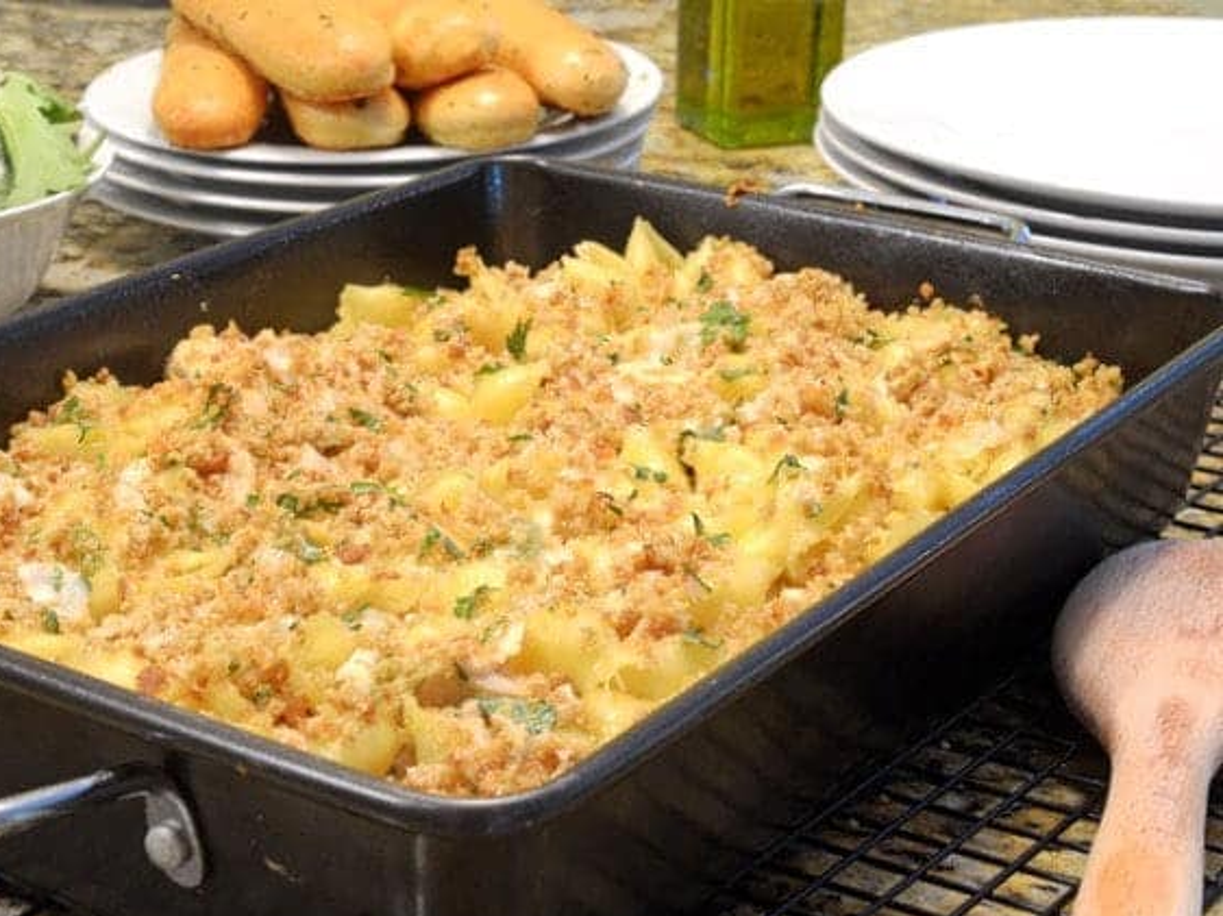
What is the longest measurement of the stack of white plate at (x=305, y=168)? (Unit: centimetres) Roughly is fine. Spell it out.
twenty-three centimetres
The green salad leaf at (x=35, y=138): how wide? (Unit: centimetres) Roughly is fine. Spell it out.
three centimetres
What would a ruler say the white ceramic plate at (x=140, y=127) is, lengthwise? (Unit: centimetres) Roughly is fine. Spell it out.
twenty-four centimetres
Width of the breadstick at (x=205, y=92) please. (Unit: centimetres) Roughly is fine. Spell it out.
four centimetres
What's the depth of the white ceramic plate at (x=140, y=127) in this frame? (Unit: centimetres) Roughly is fine. Spell it out.
one hundred forty-one centimetres
If I drew a straight line from the breadstick at (x=205, y=92) to the white ceramic plate at (x=140, y=127), how long would it be? (Unit: centimetres) Roughly is fine. Spell it out.
five centimetres
how far away is the stack of white plate at (x=305, y=168) from the green salad leaf at (x=35, y=138)
(Unit: centimetres) Roughly is fine. Spell it out.
twelve centimetres
